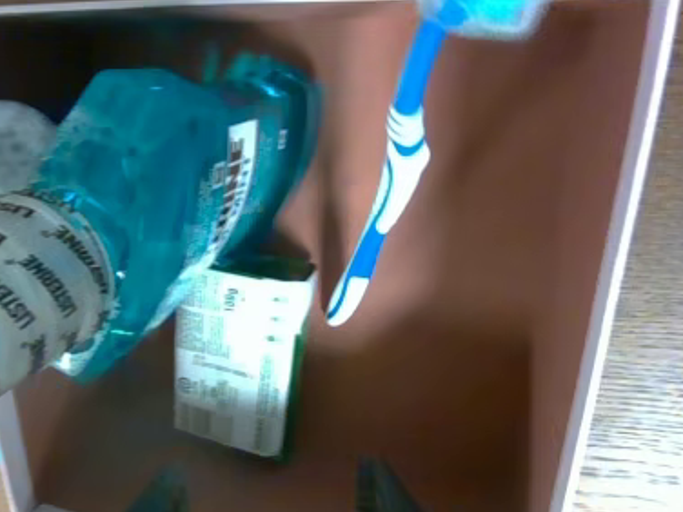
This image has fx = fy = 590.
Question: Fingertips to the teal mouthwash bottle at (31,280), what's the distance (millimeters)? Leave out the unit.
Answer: 50

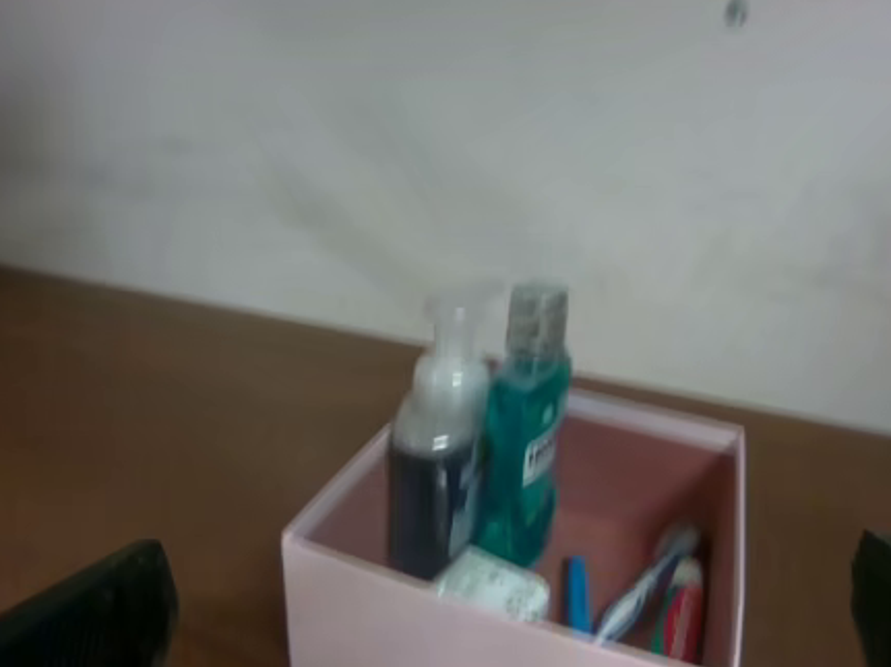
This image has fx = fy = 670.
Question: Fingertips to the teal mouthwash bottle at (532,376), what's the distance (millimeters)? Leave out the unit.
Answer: 259

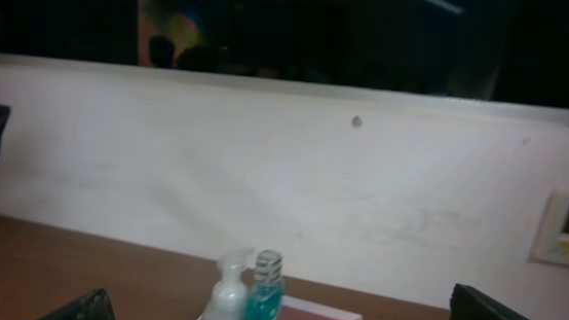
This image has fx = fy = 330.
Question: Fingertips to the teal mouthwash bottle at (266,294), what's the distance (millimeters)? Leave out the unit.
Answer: 312

